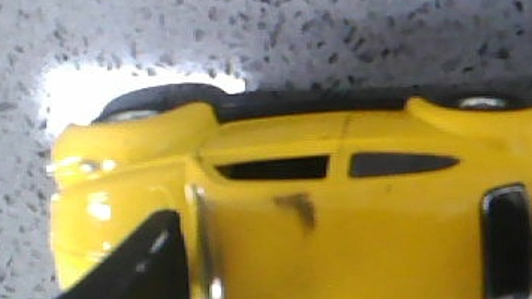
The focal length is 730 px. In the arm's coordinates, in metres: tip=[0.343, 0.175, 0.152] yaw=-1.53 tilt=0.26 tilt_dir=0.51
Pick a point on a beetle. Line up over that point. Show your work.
Beetle: at (350, 238)
Going straight down, the gripper lands at: (377, 258)
Gap right in the image ≈ -0.004 m
Gap up in the image ≈ 0.003 m
Image right, in the arm's axes = (cos(yaw), sin(yaw)) = (cos(-1.53), sin(-1.53)) = (0.041, -0.999)
Image up, in the arm's axes = (-sin(yaw), cos(yaw)) = (0.999, 0.041)
Move = gap right · image right + gap up · image up = -0.004 · (0.041, -0.999) + 0.003 · (0.999, 0.041) = (0.003, 0.004) m
Goal = tip + move = (0.343, 0.175) + (0.003, 0.004) = (0.346, 0.179) m
Length of the move = √(0.003² + 0.004²) = 0.005 m
Lined up to begin with (within 0.02 m)? 0.005 < 0.02, so yes
